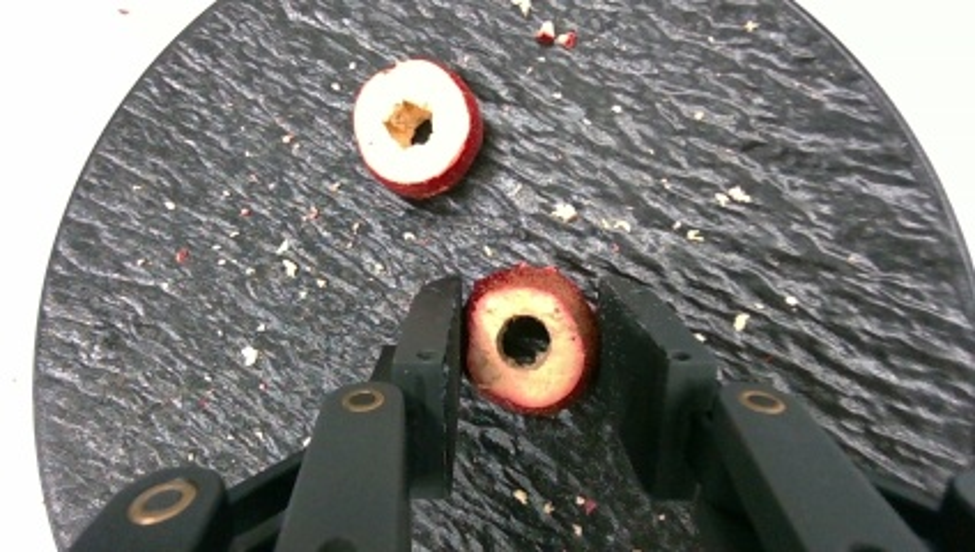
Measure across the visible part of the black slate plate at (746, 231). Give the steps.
Actual size ≈ 20.5 cm
Edges: (45, 281), (954, 221)
Size in pixels = √((954 - 45)² + (281 - 221)²) = 911 px
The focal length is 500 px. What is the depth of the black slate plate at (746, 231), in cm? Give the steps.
Distance from the camera = focal length × actual size / size in pixels = 500 × 20.5 / 911 = 11.3 cm
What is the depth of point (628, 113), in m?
0.112
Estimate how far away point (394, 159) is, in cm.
11.0
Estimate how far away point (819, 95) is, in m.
0.099
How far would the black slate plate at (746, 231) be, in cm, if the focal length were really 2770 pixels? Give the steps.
Distance from the camera = focal length × actual size / size in pixels = 2770 × 20.5 / 911 = 62.3 cm
